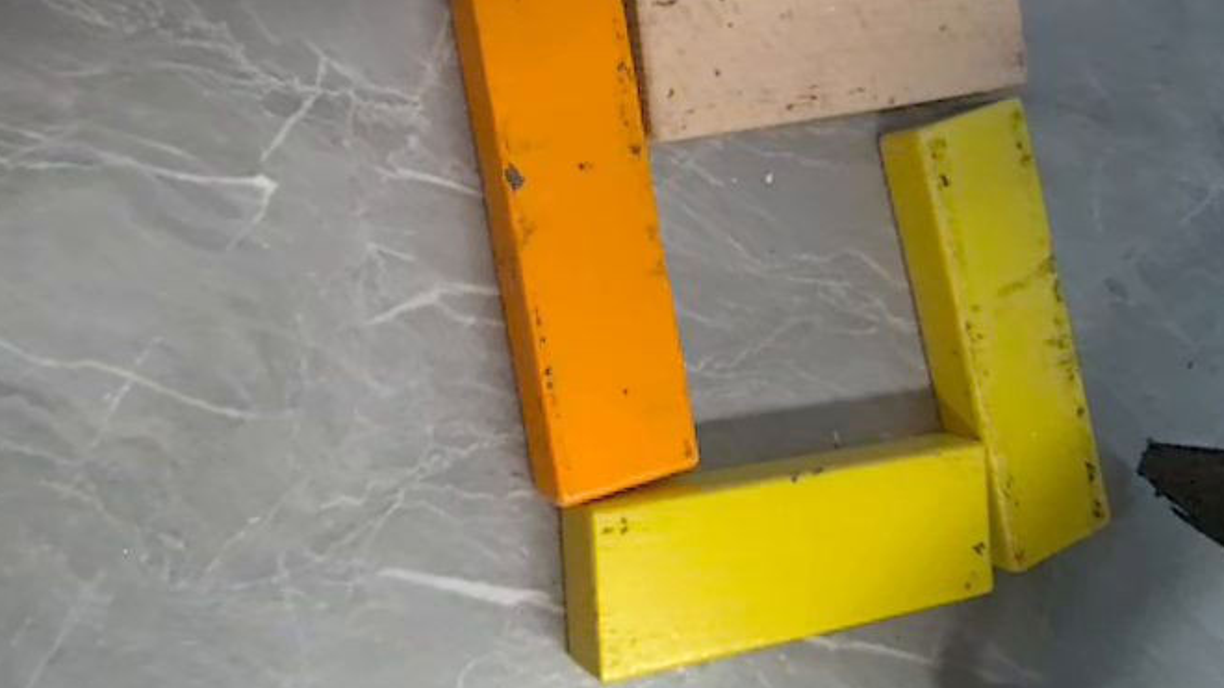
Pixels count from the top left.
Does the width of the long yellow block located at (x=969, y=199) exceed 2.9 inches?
no

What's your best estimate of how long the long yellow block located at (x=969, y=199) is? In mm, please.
89 millimetres

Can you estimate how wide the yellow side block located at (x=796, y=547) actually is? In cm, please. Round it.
3 centimetres

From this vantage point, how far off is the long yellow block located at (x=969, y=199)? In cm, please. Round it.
25 centimetres

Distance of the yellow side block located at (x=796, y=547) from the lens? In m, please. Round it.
0.24 metres

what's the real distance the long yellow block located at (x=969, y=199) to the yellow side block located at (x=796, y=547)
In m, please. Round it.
0.08 metres

